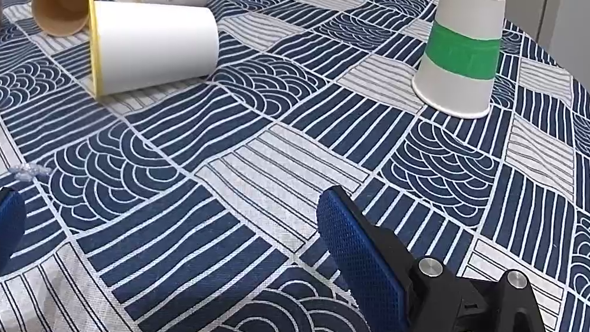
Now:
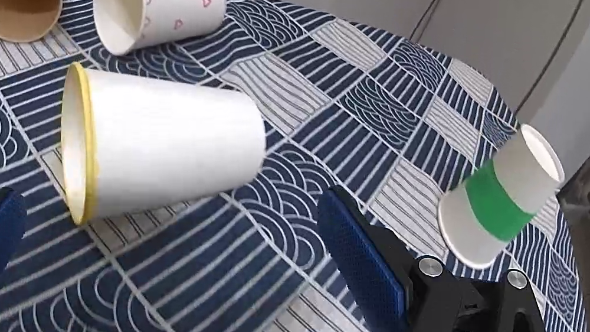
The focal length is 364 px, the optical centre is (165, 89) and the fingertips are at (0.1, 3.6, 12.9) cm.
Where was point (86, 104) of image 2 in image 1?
[92, 19]
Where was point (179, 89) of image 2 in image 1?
[158, 5]
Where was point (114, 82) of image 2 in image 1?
[110, 3]
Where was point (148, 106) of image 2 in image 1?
[131, 10]
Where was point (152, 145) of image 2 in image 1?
[139, 38]
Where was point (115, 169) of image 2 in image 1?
[113, 53]
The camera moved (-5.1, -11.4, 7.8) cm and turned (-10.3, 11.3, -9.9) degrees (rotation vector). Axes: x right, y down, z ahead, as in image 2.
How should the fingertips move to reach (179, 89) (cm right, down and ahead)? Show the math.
Same point in image 1: (158, 5)
Lens distortion: small
Corrected for the turn = (158, 5) rotated by (10.3, -11.3, 9.9) degrees = (104, -77)
Shift in y = -77 - 89 = -166 px
Pixels from centre = -77 - 89 = -166 px
Depth = (focal length × move down - pixels from centre × move ahead) / shift = (364 × (-11.4) - (-166) × 7.8) / (-166) = (-4149.6 - (-1294.8)) / (-166) = -2854.8 / (-166) = 17.2 cm
Right of the camera = (x - centre x) × depth / focal length = (179 - 165) × 17.2 / 364 = 0.7 cm
Down from the camera = (y - centre y) × depth / focal length = (89 - 89) × 17.2 / 364 = 0.0 cm
From the fingertips = (right, down, depth) - fingertips = (0.7, 0.0, 17.2) - (0.1, 3.6, 12.9) = (0.6, -3.6, 4.3) cm
Would the fingertips close on that exact spot? no
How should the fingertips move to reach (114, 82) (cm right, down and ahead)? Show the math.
Same point in image 1: (110, 3)
Lens distortion: small
Corrected for the turn = (110, 3) rotated by (10.3, -11.3, 9.9) degrees = (51, -92)
Shift in y = -92 - 82 = -174 px
Pixels from centre = -92 - 89 = -181 px
Depth = (focal length × move down - pixels from centre × move ahead) / shift = (364 × (-11.4) - (-181) × 7.8) / (-174) = (-4149.6 - (-1411.8)) / (-174) = -2737.8 / (-174) = 15.7 cm
Right of the camera = (x - centre x) × depth / focal length = (114 - 165) × 15.7 / 364 = -2.2 cm
Down from the camera = (y - centre y) × depth / focal length = (82 - 89) × 15.7 / 364 = -0.3 cm
From the fingertips = (right, down, depth) - fingertips = (-2.2, -0.3, 15.7) - (0.1, 3.6, 12.9) = (-2.3, -3.9, 2.8) cm
Would the fingertips close on that exact spot? no
